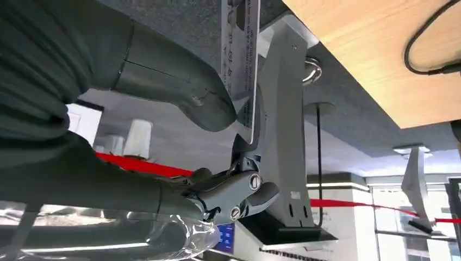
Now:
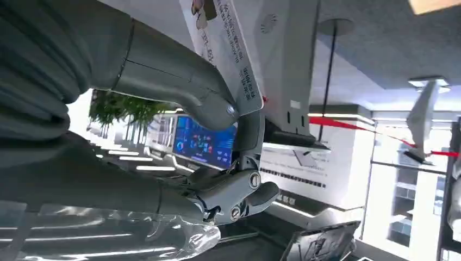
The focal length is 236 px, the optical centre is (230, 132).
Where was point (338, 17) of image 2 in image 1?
[320, 101]
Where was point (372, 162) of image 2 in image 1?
[376, 231]
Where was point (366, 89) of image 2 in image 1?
[354, 158]
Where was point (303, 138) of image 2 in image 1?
[308, 231]
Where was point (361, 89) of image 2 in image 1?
[350, 159]
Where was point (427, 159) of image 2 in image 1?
[433, 228]
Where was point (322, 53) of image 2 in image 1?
[310, 130]
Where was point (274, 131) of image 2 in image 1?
[279, 228]
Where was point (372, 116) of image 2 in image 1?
[366, 182]
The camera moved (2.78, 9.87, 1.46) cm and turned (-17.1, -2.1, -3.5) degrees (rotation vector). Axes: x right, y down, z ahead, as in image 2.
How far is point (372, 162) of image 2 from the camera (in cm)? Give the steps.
Same point in image 1: (376, 231)
Lens distortion: small
Corrected for the turn = (376, 231) rotated by (17.1, 2.1, 3.5) degrees = (372, 165)
Parallax in y = 165 - 162 = 3 px, too small to triangulate
Depth by eye ≈ 508.6 cm
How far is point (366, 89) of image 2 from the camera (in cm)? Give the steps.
Same point in image 1: (354, 158)
Lens distortion: small
Corrected for the turn = (354, 158) rotated by (17.1, 2.1, 3.5) degrees = (367, 95)
Parallax in y = 95 - 89 = 6 px, too small to triangulate
Depth by eye ≈ 353.7 cm
